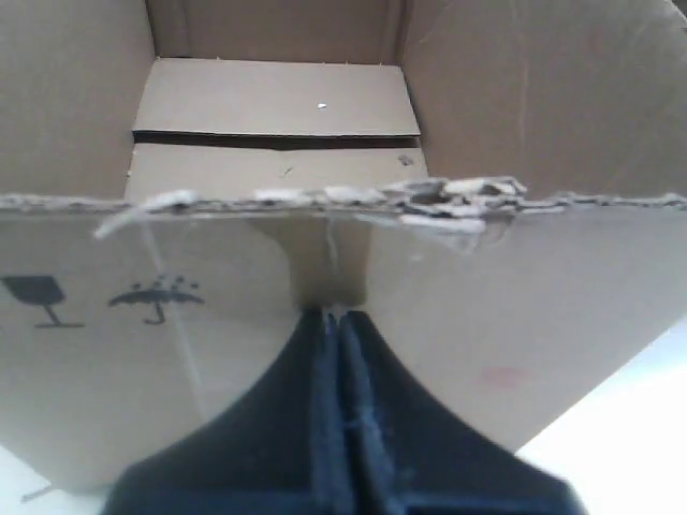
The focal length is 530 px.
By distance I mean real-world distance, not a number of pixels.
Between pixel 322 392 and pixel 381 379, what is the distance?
0.034 ft

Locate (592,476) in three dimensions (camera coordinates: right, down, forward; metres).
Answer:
(0.116, 0.113, 0.248)

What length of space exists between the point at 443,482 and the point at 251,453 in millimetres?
22

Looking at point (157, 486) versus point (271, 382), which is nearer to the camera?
point (157, 486)

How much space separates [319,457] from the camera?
61 mm

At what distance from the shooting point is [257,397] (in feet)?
0.257

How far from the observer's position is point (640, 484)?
24.7 cm

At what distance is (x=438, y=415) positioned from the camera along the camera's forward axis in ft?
0.250

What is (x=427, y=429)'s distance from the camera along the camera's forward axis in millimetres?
71

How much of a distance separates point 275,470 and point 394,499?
0.013m

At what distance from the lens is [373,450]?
2.55 inches

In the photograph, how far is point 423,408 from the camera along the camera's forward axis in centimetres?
7.8

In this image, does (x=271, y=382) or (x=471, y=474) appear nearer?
(x=471, y=474)

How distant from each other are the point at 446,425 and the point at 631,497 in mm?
228

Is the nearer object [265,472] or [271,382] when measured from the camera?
[265,472]

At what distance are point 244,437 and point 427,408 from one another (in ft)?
0.091

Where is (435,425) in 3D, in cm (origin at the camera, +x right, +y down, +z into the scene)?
(1.3, 2.6, 7.3)

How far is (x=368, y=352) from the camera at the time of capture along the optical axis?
96 millimetres

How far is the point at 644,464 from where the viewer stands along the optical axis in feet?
0.826

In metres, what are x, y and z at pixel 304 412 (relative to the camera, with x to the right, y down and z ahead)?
(-0.005, 0.025, 0.074)

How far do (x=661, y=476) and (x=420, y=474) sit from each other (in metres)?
0.254
